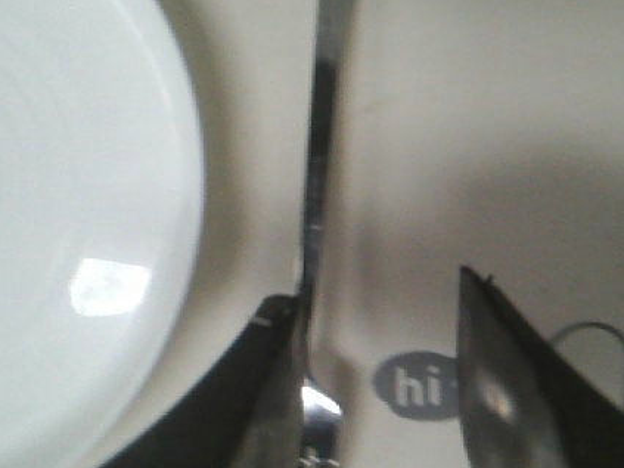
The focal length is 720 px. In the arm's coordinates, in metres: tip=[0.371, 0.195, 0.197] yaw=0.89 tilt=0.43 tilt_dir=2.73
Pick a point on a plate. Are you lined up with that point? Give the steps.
Plate: pixel (53, 149)
Spot straight below the gripper: (423, 284)
Offset right in the image ≈ -0.096 m
Offset up in the image ≈ 0.038 m
Image right, in the arm's axes = (cos(yaw), sin(yaw)) = (cos(0.89), sin(0.89)) = (0.629, 0.777)
Image up, in the arm's axes = (-sin(yaw), cos(yaw)) = (-0.777, 0.629)
Move = offset right * image right + offset up * image up = -0.096 * (0.629, 0.777) + 0.038 * (-0.777, 0.629) = (-0.090, -0.051) m
Target = tip + move = (0.371, 0.195) + (-0.090, -0.051) = (0.281, 0.144) m
Length of the move = sqrt((-0.090)^2 + (-0.051)^2) = 0.103 m
Lined up (within 0.02 m)? 0.103 >= 0.02, so no
